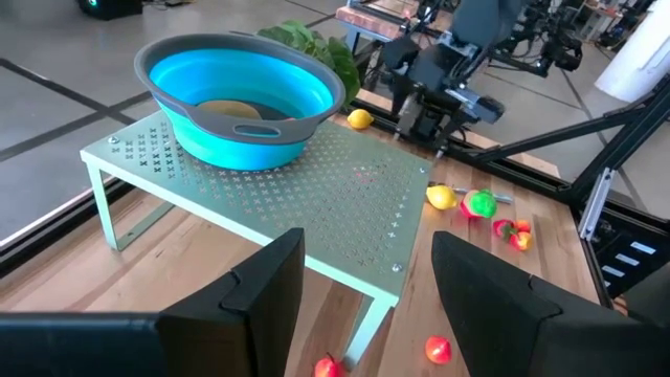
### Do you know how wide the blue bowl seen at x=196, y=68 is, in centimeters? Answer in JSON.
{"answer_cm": 16.4}

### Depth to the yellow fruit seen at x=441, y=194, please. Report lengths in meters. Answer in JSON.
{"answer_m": 0.607}

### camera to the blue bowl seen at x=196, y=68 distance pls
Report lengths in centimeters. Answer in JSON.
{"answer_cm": 38.2}

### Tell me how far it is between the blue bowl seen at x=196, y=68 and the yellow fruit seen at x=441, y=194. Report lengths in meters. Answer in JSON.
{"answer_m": 0.437}

